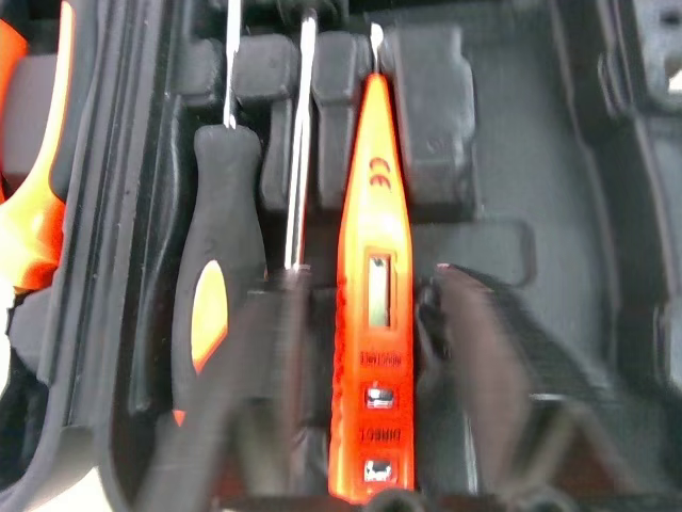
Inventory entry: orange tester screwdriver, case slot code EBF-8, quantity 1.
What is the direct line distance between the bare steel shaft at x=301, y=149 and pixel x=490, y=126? Best guess: 2.2 in.
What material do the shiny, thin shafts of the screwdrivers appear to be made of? Metal
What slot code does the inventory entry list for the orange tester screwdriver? EBF-8
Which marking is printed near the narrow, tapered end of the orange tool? The letters CE
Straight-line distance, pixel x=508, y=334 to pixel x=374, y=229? Approximately 1.5 in.
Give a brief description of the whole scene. A dark molded tool case holds an orange tester-style screwdriver beside a black-handled screwdriver with an orange patch. Part of another orange and black tool shows at the left, and blurry dark gripper fingers reach in from the bottom.
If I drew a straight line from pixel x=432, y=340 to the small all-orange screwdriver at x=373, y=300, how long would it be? Roughly 0.7 in.
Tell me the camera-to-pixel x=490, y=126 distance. Its depth is about 4.8 in.
